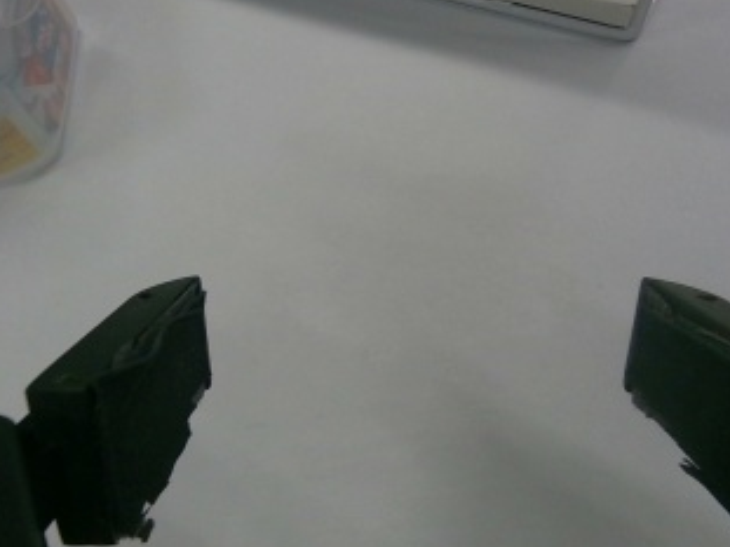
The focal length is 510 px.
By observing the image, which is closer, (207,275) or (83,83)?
(207,275)

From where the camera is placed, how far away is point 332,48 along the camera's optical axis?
227 mm

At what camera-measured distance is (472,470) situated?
13.2 cm

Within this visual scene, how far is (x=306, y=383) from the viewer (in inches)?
5.81

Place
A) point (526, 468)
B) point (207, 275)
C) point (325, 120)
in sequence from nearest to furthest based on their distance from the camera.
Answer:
point (526, 468) → point (207, 275) → point (325, 120)

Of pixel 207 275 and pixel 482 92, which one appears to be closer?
pixel 207 275

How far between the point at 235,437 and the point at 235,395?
0.012 m

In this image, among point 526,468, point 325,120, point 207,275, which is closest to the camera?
point 526,468

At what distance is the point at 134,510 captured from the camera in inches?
2.78

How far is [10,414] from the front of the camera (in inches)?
5.95

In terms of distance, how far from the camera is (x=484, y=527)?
125 mm

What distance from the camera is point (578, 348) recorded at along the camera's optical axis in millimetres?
146

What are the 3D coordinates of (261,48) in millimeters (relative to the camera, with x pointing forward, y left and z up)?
(232, 47, 102)

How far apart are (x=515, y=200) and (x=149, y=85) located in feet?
0.541

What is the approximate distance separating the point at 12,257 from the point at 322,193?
112mm

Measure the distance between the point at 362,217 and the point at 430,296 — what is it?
3.9cm

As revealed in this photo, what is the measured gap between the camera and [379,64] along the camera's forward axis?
219mm

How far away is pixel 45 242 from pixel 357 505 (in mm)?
143

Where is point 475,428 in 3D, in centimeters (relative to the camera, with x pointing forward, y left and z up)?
(13.7, -3.0, -4.2)

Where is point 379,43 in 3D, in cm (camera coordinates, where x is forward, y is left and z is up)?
(22.6, -0.6, 10.2)

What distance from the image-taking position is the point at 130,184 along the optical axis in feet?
0.638

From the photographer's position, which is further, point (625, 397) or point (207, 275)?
point (207, 275)

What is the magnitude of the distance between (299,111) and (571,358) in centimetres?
13.9
